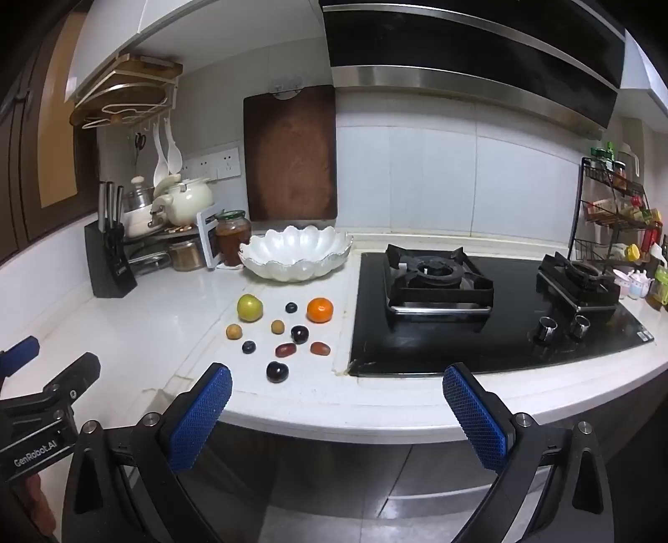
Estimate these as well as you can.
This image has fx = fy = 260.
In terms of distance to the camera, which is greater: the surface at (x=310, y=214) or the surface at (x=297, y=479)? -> the surface at (x=310, y=214)
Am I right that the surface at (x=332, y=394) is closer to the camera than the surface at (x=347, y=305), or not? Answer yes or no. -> yes
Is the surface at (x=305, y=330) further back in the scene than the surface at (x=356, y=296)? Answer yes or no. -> no
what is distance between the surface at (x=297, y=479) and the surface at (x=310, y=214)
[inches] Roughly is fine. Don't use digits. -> twenty-six inches
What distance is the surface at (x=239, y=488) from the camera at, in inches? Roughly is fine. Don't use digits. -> nineteen inches
